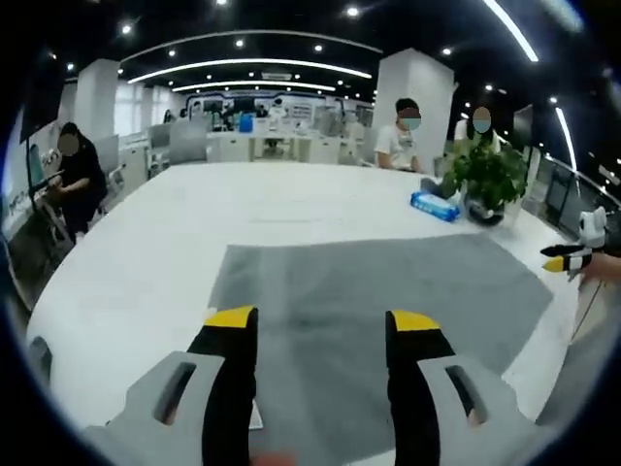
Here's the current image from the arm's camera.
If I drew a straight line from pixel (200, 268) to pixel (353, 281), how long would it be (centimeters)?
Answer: 23.5 centimeters
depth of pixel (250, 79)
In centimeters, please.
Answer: 459.2 centimeters
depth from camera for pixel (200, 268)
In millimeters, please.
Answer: 274 millimeters
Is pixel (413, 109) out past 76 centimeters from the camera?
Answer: yes
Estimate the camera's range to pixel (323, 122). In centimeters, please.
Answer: 330.5 centimeters
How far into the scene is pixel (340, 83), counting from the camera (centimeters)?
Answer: 502.6 centimeters
